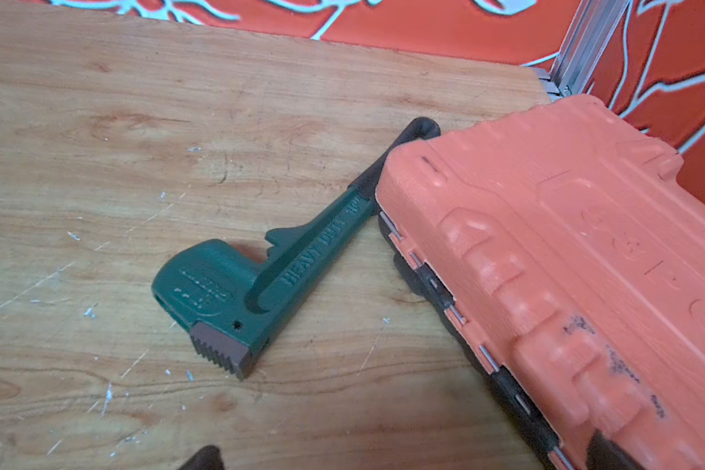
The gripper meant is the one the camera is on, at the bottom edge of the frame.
Depth-wise, along the approach, the case seen at (668, 299) lies in front of the fingers by 8.6 centimeters.
With the gripper as reference, the case seen at (668, 299) sits to the right.
